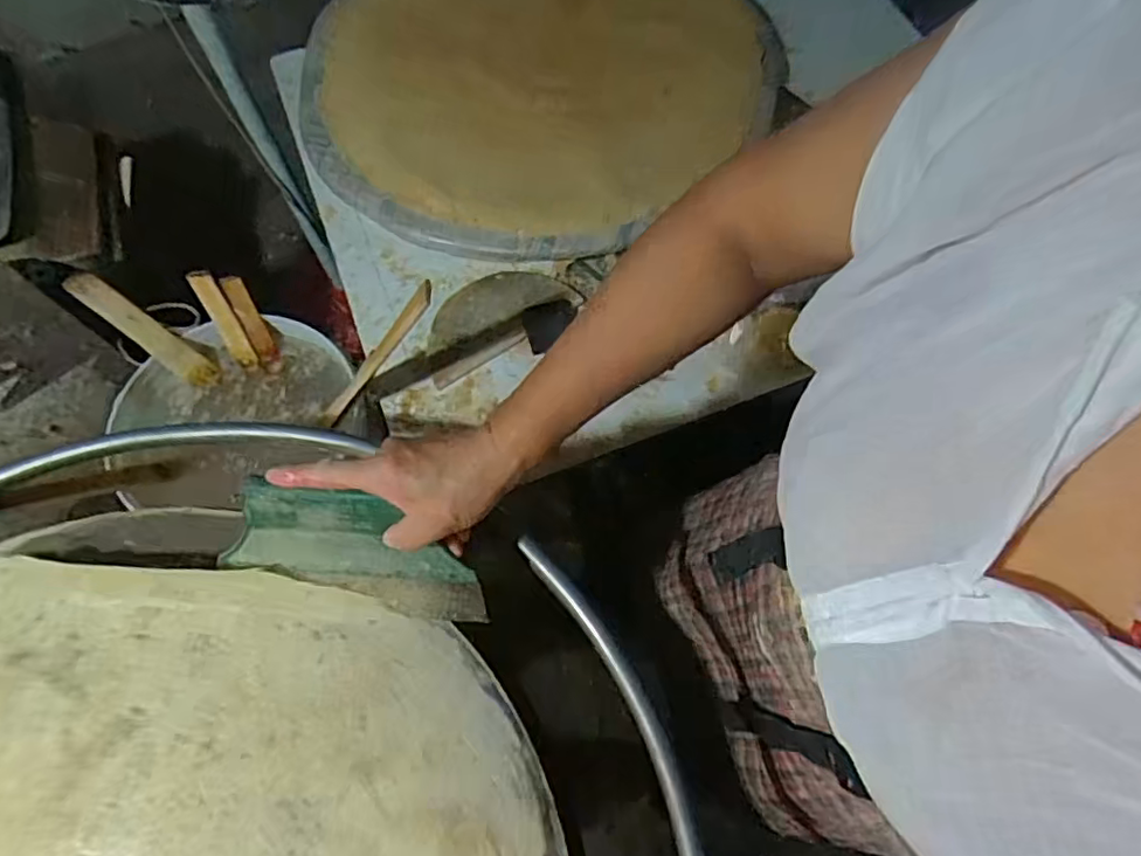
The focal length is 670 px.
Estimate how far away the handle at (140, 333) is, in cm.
78.7
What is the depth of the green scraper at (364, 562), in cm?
48.1
